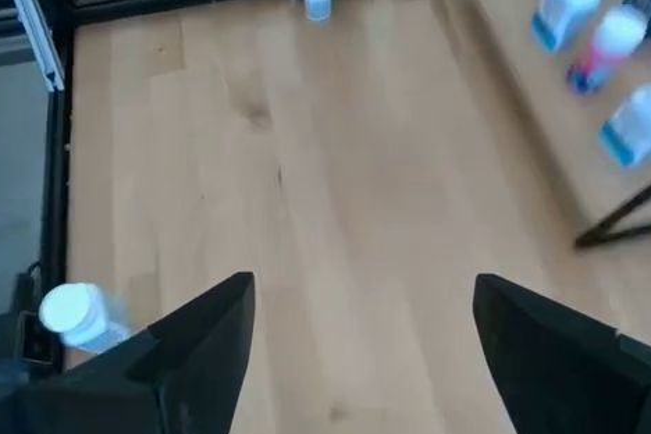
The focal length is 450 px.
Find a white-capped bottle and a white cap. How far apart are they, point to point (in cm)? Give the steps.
White-capped bottle: pixel (79, 312), depth ≈ 35.6 cm
White cap: pixel (621, 31), depth ≈ 41.4 cm
Difference in the image plane ≈ 53.5 cm
Depth difference = 41.4 - 35.6 = 5.8 cm
Distance = sqrt(difference in the image plane^2 + depth difference^2) = sqrt(53.5^2 + 5.8^2) = 53.8 cm
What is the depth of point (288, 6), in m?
0.608
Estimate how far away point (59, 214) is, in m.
0.483
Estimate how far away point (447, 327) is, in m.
0.428
